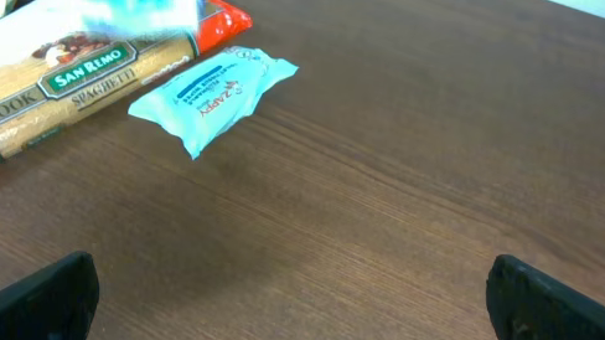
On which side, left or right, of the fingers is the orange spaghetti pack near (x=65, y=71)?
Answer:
left
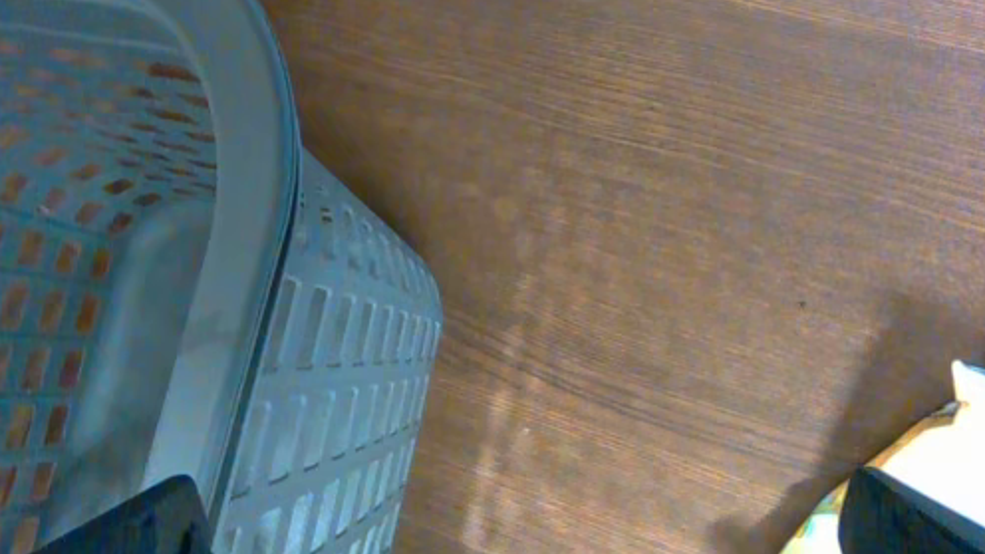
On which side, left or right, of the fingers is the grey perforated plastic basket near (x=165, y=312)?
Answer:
left
